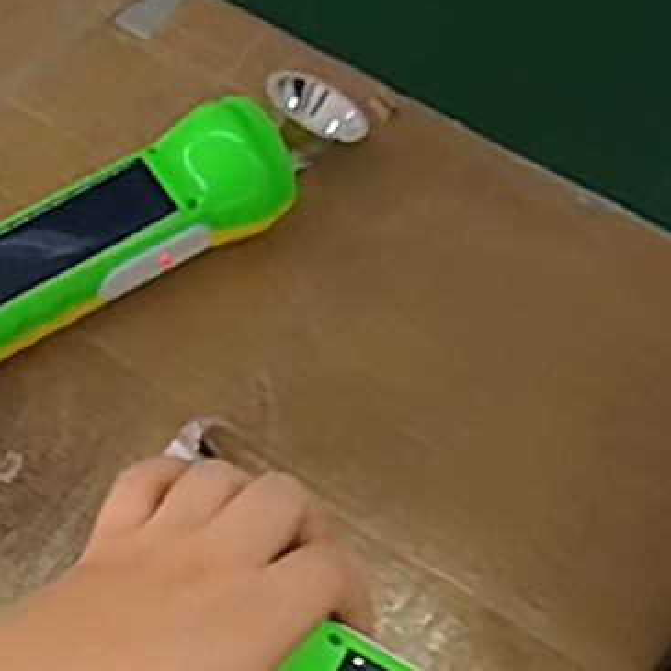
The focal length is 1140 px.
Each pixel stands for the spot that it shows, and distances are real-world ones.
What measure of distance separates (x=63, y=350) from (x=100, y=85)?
0.133 m

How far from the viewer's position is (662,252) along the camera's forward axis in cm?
49.6

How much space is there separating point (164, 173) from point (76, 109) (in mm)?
83

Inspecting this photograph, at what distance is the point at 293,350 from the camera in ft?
1.450

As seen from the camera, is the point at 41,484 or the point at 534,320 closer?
the point at 41,484

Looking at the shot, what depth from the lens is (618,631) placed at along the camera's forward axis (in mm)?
409

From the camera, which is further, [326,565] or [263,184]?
[263,184]

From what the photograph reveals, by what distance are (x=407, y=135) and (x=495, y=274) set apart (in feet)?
0.237

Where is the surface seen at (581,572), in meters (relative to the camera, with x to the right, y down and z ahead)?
(0.087, 0.086, 0.419)

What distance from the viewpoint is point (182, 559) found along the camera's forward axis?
320 mm

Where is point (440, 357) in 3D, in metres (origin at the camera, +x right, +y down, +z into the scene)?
(0.040, 0.009, 0.459)

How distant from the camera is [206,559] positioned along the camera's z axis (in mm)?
321

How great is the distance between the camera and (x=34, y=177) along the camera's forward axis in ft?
1.535

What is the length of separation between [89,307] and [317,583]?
5.85 inches

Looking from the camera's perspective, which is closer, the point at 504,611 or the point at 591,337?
the point at 504,611

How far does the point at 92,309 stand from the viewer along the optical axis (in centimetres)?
42.5

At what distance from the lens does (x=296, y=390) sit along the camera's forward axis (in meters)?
0.436

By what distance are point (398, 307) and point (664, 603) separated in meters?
0.147

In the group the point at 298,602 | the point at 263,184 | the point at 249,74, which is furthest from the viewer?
the point at 249,74

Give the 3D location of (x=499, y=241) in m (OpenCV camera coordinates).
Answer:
(0.065, -0.038, 0.486)

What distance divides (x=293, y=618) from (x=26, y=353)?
0.159 meters

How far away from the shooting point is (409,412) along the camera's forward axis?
445 millimetres

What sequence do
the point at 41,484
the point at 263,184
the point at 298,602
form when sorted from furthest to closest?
the point at 263,184 > the point at 41,484 > the point at 298,602
